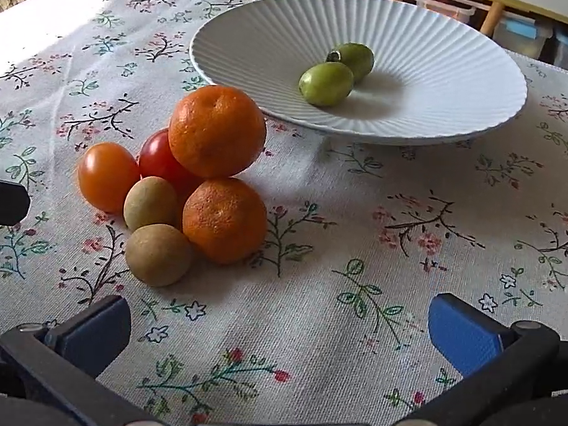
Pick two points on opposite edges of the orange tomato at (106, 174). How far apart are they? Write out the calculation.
True size ≈ 3.2 cm
Opposite edges: (90, 205), (121, 146)
Size in the image = sqrt((121 - 90)^2 + (205 - 146)^2) = 67 px
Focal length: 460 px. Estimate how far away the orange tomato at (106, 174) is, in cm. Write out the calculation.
Depth = focal length * true size / size in the image = 460 * 3.2 / 67 = 22.0 cm
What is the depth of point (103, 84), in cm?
30.2
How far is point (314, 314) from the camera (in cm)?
17.6
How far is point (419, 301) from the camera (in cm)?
18.6
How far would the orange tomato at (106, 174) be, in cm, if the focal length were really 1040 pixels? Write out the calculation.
Depth = focal length * true size / size in the image = 1040 * 3.2 / 67 = 49.7 cm
